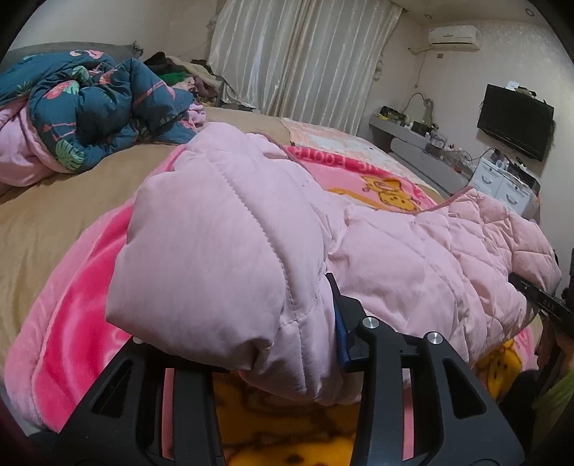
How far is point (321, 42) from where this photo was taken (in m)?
1.987

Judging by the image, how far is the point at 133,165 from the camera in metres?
0.499

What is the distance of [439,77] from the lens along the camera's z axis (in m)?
1.769

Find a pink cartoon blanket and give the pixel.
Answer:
(72, 305)

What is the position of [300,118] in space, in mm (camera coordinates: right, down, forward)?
(181, -1426, 2626)

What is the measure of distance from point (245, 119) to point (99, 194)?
1094 mm

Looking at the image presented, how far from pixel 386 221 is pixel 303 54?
2.849 metres

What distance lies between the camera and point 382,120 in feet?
8.087

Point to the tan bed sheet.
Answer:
[54,201]

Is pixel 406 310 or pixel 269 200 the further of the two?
pixel 406 310

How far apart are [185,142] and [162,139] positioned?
9.3cm

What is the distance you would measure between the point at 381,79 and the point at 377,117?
585 millimetres

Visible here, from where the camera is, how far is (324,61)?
2.167 metres

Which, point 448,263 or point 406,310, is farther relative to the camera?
point 448,263

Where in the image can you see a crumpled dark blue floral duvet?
(90, 108)

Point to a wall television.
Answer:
(517, 122)

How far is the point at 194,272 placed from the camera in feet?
0.197

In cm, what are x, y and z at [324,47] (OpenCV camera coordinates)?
(46.7, -223.9, 204.0)

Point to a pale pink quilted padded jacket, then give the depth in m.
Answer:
(413, 251), 0.142 m

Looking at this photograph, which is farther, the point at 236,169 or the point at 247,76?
the point at 247,76

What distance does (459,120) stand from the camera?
1.607m

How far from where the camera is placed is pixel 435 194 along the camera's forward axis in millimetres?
894
